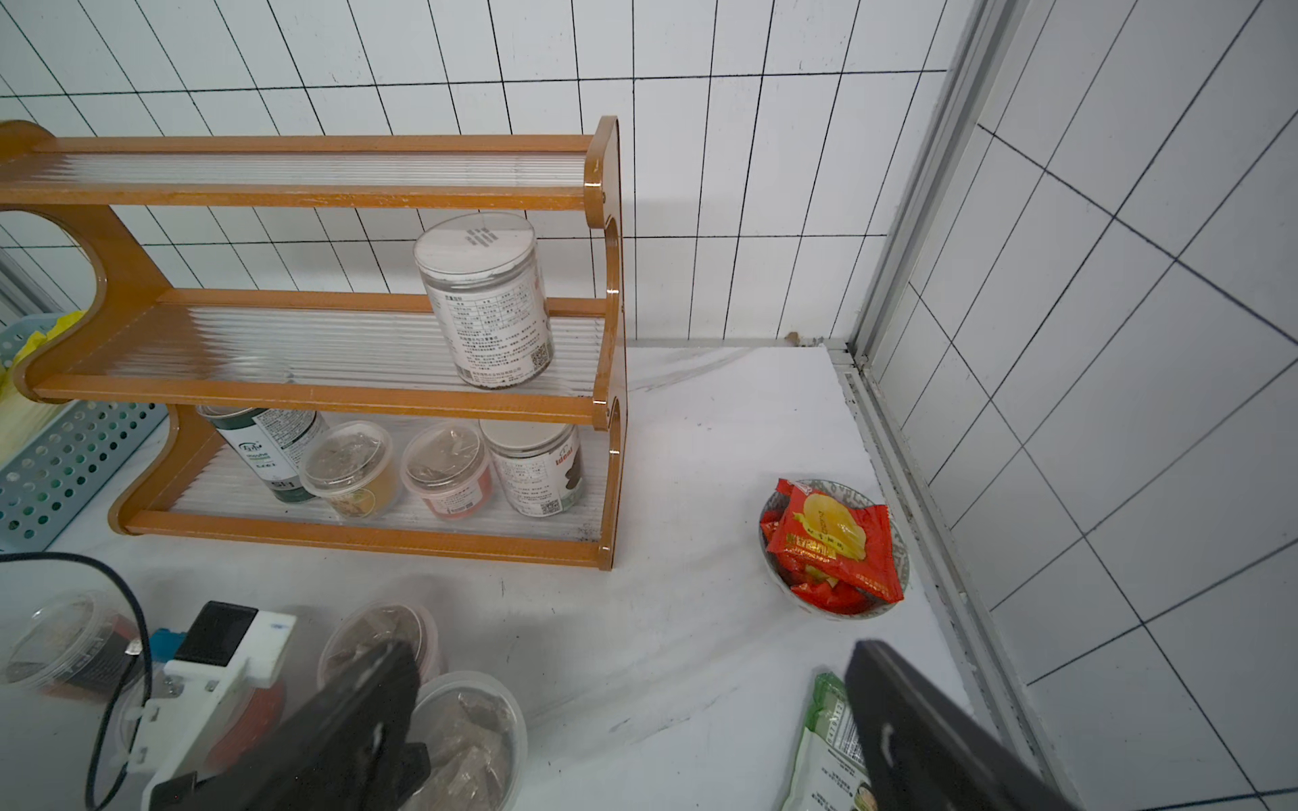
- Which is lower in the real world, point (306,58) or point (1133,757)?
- Point (1133,757)
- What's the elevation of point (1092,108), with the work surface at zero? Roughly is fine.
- 0.30 metres
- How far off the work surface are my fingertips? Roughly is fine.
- 0.30 metres
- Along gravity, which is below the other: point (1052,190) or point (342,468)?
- Point (342,468)
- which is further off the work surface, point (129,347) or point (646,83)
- Point (646,83)
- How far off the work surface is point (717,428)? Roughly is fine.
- 0.00 metres
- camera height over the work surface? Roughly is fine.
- 0.40 metres
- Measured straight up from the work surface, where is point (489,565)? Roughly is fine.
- 0.00 metres
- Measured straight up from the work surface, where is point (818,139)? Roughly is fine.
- 0.24 metres
